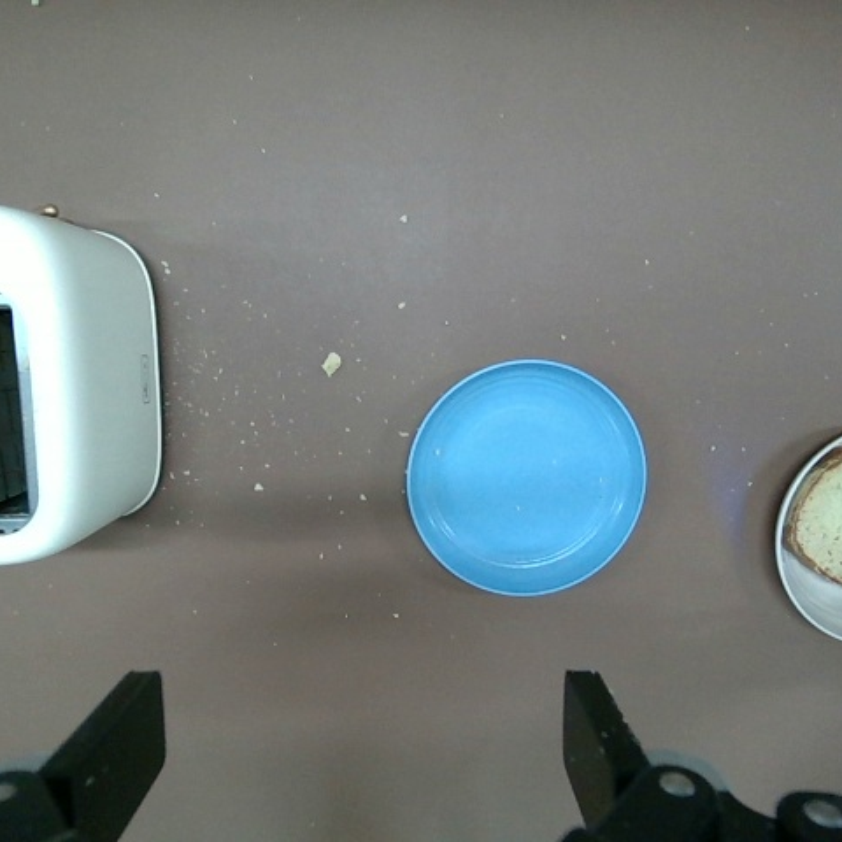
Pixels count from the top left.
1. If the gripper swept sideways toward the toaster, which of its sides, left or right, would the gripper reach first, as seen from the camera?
right
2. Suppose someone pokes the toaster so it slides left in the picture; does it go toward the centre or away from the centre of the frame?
away from the centre
